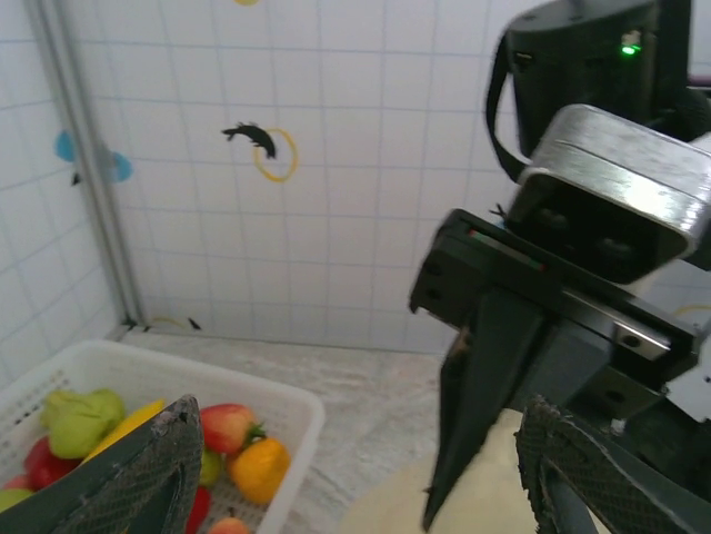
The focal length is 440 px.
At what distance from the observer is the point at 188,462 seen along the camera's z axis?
8.9cm

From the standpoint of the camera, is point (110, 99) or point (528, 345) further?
point (110, 99)

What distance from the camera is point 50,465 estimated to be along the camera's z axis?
0.446m

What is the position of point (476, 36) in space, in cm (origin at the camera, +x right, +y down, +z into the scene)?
(15.9, -30.4, 56.5)

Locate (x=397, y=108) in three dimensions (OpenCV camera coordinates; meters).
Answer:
(0.061, -0.227, 0.615)

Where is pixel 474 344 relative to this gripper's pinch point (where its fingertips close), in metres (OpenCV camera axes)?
(0.039, -0.008, 0.051)

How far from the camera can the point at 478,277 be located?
0.527ft

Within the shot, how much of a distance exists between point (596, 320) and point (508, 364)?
0.122 feet

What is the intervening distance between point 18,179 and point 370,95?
0.481m

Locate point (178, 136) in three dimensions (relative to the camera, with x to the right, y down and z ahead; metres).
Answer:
(-0.268, -0.202, 0.659)

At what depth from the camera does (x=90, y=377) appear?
1.797ft

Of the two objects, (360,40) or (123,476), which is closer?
(123,476)

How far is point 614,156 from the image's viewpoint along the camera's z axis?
0.350ft

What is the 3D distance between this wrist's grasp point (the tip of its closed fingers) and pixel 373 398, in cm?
54.9

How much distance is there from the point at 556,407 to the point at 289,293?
2.328 feet

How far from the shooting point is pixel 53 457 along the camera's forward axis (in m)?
0.450

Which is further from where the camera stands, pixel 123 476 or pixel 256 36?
pixel 256 36

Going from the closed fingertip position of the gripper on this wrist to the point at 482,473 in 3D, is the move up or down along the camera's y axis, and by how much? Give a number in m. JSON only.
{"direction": "down", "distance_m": 0.030}

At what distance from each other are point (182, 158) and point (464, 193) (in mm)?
439

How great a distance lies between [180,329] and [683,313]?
0.884m

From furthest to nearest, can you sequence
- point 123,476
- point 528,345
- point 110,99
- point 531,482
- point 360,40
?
1. point 110,99
2. point 360,40
3. point 528,345
4. point 531,482
5. point 123,476

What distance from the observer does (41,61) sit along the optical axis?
0.586 metres

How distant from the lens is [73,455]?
44.3 cm

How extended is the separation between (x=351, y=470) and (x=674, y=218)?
1.622 ft

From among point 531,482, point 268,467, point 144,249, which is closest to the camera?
point 531,482

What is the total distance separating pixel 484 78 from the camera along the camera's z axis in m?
0.587

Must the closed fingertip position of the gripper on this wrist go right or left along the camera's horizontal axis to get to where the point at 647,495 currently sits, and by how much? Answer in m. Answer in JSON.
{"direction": "right", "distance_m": 0.037}
